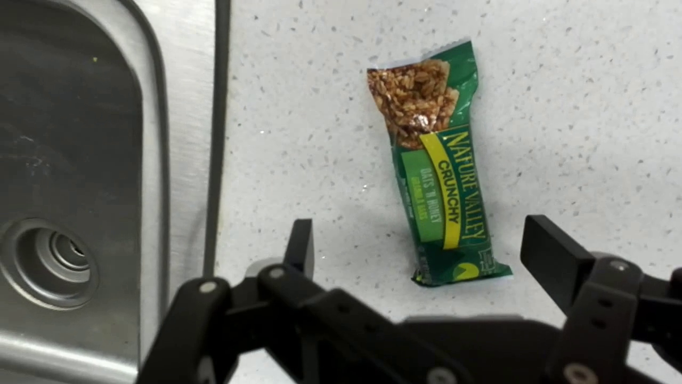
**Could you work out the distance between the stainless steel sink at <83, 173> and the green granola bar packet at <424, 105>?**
About 35.2 centimetres.

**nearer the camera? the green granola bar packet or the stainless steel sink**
The green granola bar packet.

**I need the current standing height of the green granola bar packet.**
About 2.4 centimetres.

